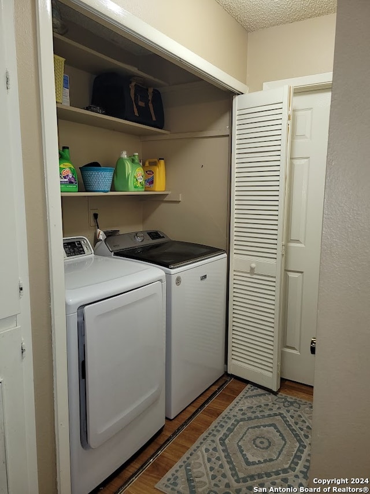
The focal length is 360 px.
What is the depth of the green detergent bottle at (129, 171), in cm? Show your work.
Opposite edges: (125, 151), (125, 191)
Actual size ~ 27.6 cm
Size in the image = 191 - 151 = 40 px
Depth = focal length * actual size / size in the image = 360 * 27.6 / 40 = 248.4 cm
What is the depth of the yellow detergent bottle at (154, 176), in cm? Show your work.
Opposite edges: (153, 158), (156, 191)
Actual size ~ 25.2 cm
Size in the image = sqrt((156 - 153)**2 + (191 - 158)**2) = 33 px
Depth = focal length * actual size / size in the image = 360 * 25.2 / 33 = 274.9 cm
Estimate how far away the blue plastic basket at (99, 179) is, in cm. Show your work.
Opposite edges: (79, 170), (114, 170)
Actual size ~ 21.1 cm
Size in the image = 114 - 79 = 35 px
Depth = focal length * actual size / size in the image = 360 * 21.1 / 35 = 217.0 cm
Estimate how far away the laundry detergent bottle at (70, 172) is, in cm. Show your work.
Opposite edges: (67, 146), (69, 192)
Actual size ~ 26.1 cm
Size in the image = sqrt((69 - 67)**2 + (192 - 146)**2) = 46 px
Depth = focal length * actual size / size in the image = 360 * 26.1 / 46 = 204.3 cm
